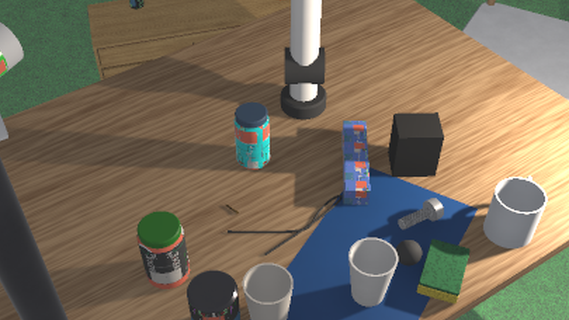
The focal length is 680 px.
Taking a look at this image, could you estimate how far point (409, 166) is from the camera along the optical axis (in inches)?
49.73

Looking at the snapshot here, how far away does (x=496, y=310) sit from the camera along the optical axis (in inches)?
82.54

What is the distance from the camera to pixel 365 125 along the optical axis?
4.364 feet

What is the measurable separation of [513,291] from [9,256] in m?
1.84

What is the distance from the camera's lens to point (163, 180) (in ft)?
4.20

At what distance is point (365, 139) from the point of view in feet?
4.27

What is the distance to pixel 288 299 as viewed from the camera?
3.193ft

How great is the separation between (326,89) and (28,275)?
925 millimetres

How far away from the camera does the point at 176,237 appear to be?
1032mm

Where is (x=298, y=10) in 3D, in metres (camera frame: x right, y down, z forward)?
(0.024, -0.265, 1.238)

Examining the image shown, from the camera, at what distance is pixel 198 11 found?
2523 mm

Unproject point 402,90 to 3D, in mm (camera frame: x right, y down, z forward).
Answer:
(248, -145, 1467)
